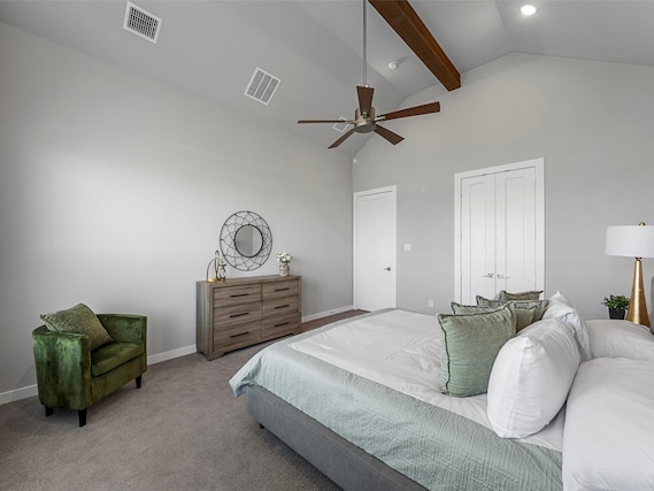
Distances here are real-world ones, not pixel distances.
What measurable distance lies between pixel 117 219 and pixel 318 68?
3.01 metres

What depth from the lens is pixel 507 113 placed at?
3.97 meters

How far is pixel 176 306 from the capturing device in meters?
3.38

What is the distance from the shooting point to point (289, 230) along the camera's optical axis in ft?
15.2

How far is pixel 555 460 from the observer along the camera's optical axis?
1.02 m

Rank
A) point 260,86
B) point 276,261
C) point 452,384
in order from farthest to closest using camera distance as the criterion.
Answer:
1. point 276,261
2. point 260,86
3. point 452,384

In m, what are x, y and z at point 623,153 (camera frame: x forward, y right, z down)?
(3.27, 3.09, -0.96)

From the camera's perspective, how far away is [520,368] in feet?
3.64

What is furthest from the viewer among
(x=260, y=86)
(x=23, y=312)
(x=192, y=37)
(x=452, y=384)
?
(x=260, y=86)

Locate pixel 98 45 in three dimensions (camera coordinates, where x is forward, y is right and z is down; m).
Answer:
(2.69, -2.18, -1.90)

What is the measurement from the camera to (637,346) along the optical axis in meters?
1.56

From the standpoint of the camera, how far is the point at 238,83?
3541mm

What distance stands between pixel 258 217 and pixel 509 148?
3.48 meters

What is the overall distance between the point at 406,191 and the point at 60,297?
4647 millimetres

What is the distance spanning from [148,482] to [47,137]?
2897mm

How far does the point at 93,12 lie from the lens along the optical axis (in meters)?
2.45

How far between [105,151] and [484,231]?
15.3 ft

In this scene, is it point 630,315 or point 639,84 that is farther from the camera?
point 639,84

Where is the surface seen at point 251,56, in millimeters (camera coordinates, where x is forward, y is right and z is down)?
(3320, -872, -2146)

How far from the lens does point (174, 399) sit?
2.45 metres

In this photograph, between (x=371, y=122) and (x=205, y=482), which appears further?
(x=371, y=122)

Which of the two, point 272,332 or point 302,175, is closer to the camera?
point 272,332

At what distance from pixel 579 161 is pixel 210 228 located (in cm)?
440
